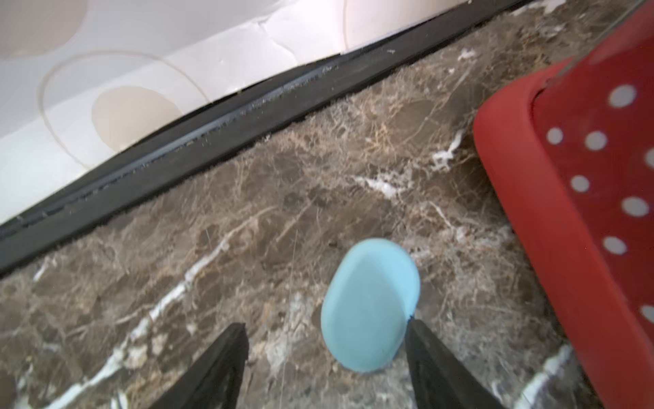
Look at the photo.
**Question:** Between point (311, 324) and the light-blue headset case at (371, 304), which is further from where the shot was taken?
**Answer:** Depth comparison of the light-blue headset case at (371, 304) and point (311, 324): the farther is point (311, 324).

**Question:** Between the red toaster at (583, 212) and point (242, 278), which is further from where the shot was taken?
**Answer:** Depth comparison of point (242, 278) and the red toaster at (583, 212): the farther is point (242, 278).

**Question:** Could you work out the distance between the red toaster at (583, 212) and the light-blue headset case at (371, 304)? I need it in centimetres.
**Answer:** The real-world distance between the red toaster at (583, 212) and the light-blue headset case at (371, 304) is approximately 9.2 centimetres.

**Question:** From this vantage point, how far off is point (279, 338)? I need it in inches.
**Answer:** From the lens, point (279, 338) is about 5.1 inches away.

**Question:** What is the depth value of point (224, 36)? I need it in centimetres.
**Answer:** Point (224, 36) sits 16.2 centimetres from the camera.

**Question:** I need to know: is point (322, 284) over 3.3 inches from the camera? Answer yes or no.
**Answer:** yes

